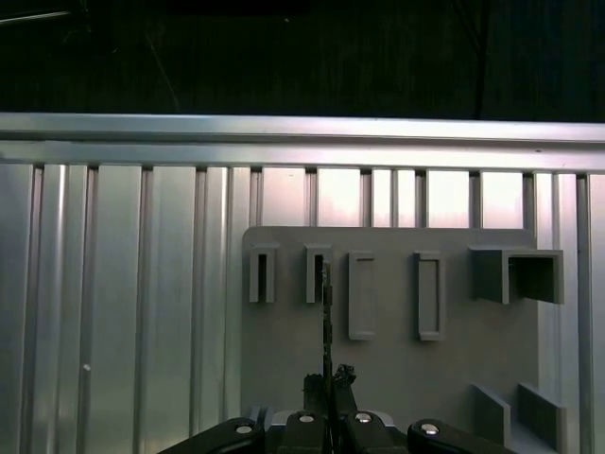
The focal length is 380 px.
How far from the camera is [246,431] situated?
4.09 inches

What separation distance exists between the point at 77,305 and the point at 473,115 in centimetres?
111.1

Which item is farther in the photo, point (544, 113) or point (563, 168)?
point (544, 113)

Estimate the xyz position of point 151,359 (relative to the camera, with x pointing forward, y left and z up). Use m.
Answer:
(0.262, 0.105, -0.090)

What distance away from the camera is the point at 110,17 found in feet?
3.560

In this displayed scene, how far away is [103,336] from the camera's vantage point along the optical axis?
26.3cm

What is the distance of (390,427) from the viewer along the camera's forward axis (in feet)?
0.368

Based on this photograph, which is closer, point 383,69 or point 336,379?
point 336,379

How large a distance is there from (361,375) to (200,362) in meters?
0.112

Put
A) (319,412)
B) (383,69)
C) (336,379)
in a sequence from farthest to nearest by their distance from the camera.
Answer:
(383,69) > (336,379) > (319,412)

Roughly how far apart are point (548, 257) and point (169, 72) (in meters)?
1.111

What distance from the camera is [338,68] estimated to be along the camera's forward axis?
107.6 cm

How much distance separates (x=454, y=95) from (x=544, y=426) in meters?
1.032

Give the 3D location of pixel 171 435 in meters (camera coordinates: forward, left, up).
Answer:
(0.261, 0.091, -0.143)

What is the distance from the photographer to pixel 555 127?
0.271 metres

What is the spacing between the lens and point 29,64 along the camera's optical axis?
42.45 inches

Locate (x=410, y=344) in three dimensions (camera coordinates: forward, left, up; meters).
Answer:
(0.258, -0.075, -0.078)

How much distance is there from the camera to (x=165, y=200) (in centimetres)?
26.8

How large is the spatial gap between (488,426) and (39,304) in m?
0.314

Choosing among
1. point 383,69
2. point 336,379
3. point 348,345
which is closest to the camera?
point 336,379

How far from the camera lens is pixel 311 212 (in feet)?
0.884

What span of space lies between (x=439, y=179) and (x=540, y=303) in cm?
11.4

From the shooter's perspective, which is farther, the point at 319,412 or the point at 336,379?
the point at 336,379
